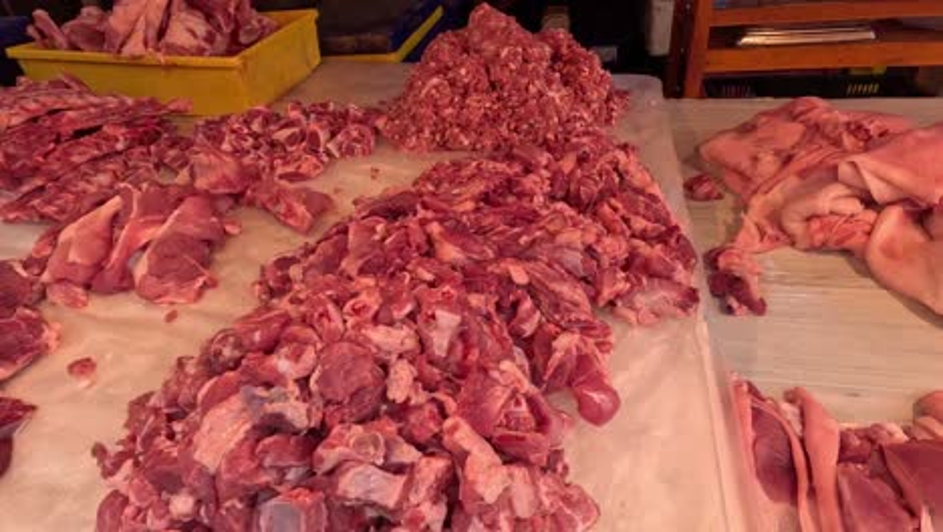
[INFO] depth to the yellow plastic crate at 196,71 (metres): 1.46
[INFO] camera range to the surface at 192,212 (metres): 1.16
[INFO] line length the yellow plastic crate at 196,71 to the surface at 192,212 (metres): 0.39
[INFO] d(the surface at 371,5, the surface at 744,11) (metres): 0.73
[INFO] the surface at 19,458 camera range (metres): 0.95
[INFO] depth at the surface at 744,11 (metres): 1.82
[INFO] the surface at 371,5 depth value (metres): 1.88
